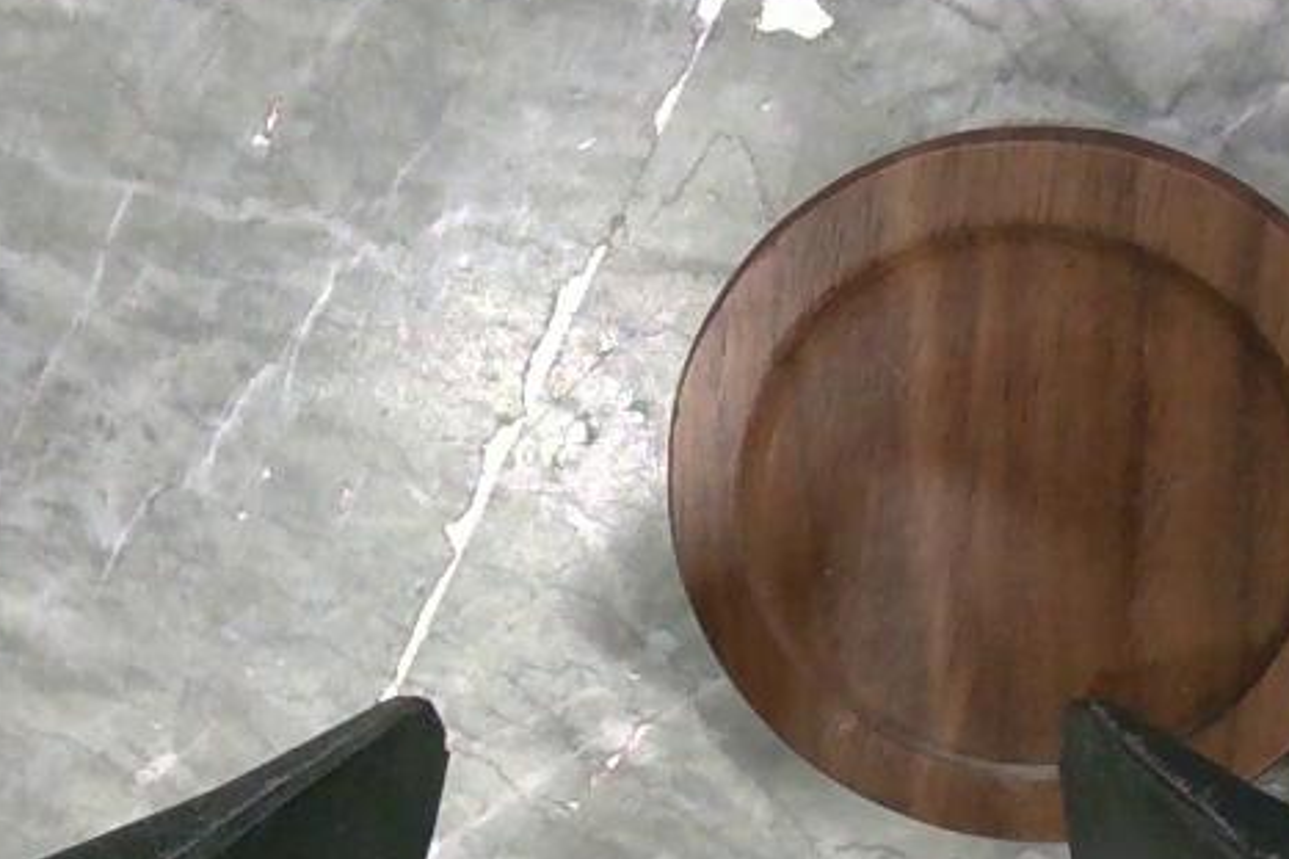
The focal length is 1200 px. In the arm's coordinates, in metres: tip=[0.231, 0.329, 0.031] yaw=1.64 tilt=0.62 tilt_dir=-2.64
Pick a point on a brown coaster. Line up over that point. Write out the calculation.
Brown coaster: at (1044, 493)
Spot straight below the gripper: (781, 680)
Offset right in the picture ≈ 0.033 m
Offset up in the picture ≈ 0.028 m
Picture right, in the arm's axes = (cos(yaw), sin(yaw)) = (cos(1.64), sin(1.64)) = (-0.069, 0.998)
Picture up, in the arm's axes = (-sin(yaw), cos(yaw)) = (-0.998, -0.069)
Move = offset right × picture right + offset up × picture up = 0.033 × (-0.069, 0.998) + 0.028 × (-0.998, -0.069) = (-0.030, 0.031) m
Goal = tip + move = (0.231, 0.329) + (-0.030, 0.031) = (0.201, 0.360) m
Distance to move = √((-0.030)² + 0.031²) = 0.043 m
Lined up to begin with (within 0.02 m)? 0.043 ≥ 0.02, so no
